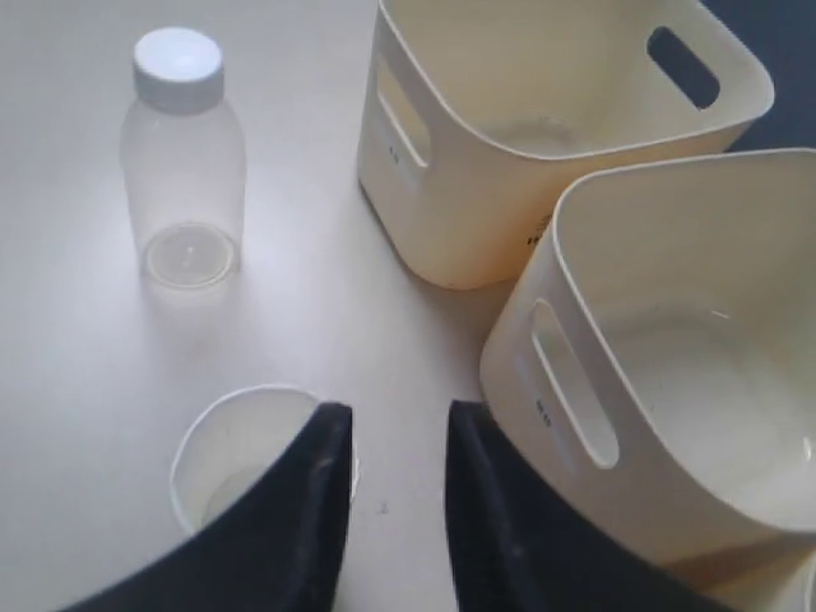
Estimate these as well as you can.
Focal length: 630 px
how far left right up down to get on the bottle at (182, 137)
Answer:
Left: 9.9 cm, up: 3.2 cm.
Measured only along the gripper's pointing direction, how far away from the fingertips is the bottle at (182, 137)?
Answer:
19.2 cm.
